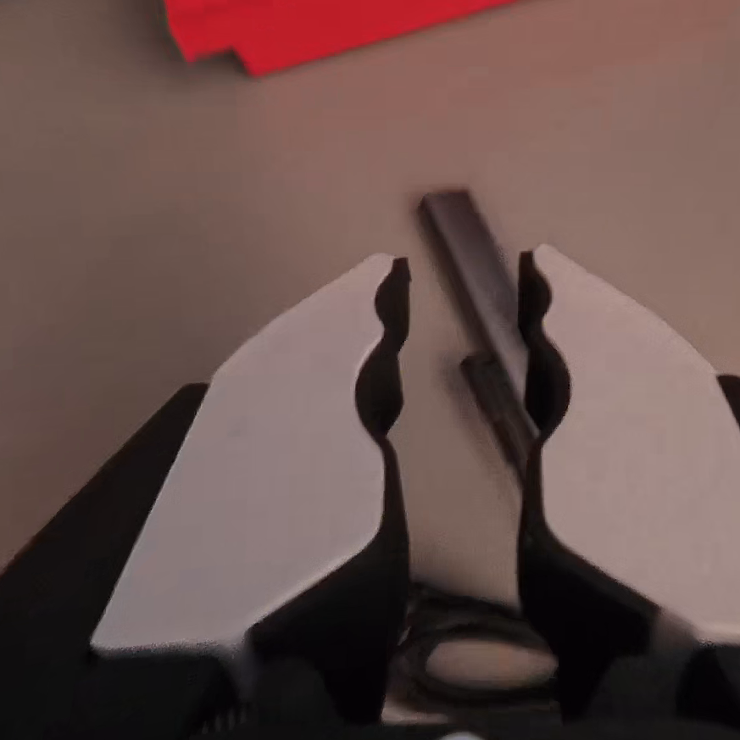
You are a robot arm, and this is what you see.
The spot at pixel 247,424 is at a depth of 9.3 centimetres.
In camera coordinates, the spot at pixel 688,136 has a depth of 26.6 centimetres.
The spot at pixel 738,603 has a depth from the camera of 6.4 centimetres.
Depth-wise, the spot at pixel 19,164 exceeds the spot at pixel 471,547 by 5.2 centimetres.
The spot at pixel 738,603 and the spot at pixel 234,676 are 4.8 centimetres apart.
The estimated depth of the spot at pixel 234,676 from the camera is 6.9 centimetres.
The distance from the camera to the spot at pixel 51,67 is 30.7 centimetres.
